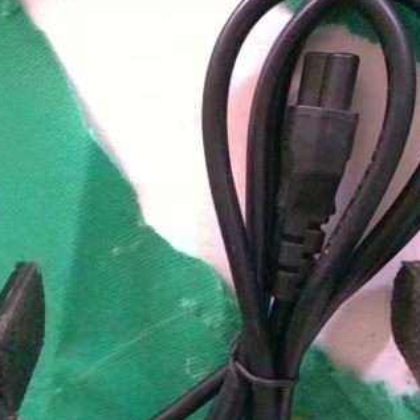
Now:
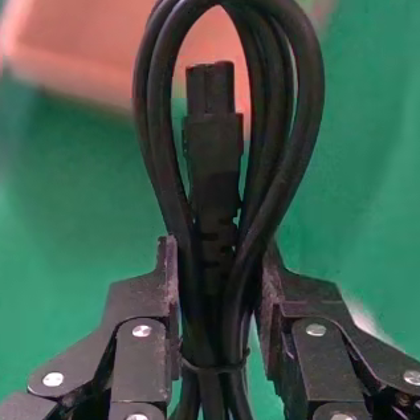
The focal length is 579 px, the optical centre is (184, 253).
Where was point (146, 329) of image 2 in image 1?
on the gripper
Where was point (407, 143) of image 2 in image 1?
out of view
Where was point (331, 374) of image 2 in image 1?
on the gripper
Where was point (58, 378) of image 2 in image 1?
on the gripper
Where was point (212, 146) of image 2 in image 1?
moved
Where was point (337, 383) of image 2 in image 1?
on the gripper
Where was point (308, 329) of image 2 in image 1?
on the gripper
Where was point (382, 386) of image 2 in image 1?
on the gripper
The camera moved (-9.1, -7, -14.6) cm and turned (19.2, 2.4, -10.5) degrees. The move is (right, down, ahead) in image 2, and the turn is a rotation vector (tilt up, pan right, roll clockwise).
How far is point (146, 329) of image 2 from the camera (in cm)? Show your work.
In image 1: it moves with the camera, so can't triangulate
Estimated depth ≈ 11.9 cm
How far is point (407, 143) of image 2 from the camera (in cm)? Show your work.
In image 1: out of view, so can't triangulate
Estimated depth ≈ 33.2 cm
